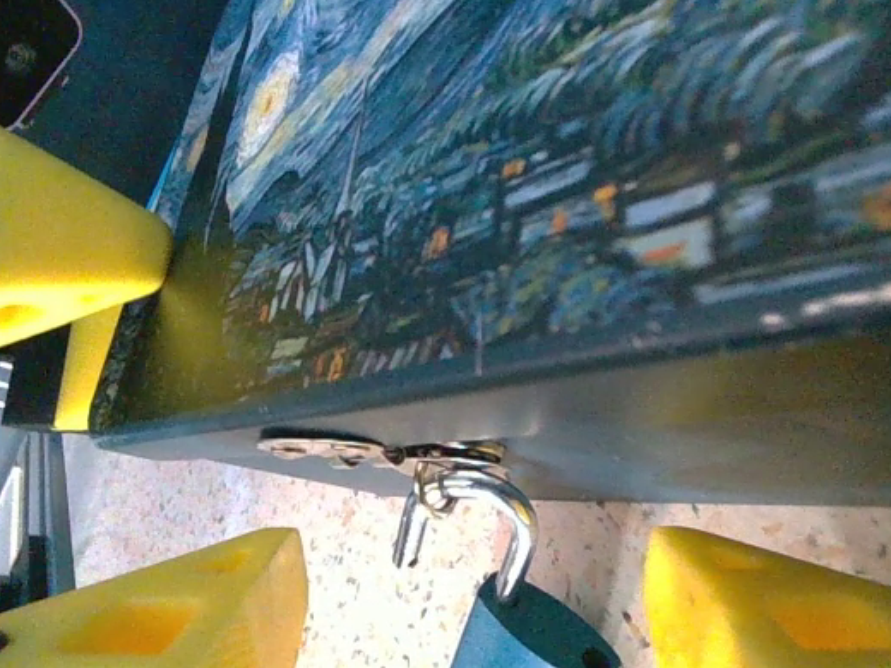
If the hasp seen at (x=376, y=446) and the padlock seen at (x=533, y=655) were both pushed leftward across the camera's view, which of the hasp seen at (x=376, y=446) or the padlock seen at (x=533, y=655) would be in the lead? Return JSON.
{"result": "the hasp"}
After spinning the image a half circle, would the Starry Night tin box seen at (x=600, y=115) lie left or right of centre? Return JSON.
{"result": "left"}
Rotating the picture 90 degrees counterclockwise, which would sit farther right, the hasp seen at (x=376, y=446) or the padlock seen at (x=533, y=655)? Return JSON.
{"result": "the padlock"}
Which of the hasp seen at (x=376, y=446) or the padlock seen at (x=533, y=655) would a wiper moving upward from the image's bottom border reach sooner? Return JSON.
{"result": "the padlock"}
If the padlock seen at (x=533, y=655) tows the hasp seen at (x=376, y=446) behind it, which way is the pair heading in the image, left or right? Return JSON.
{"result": "right"}
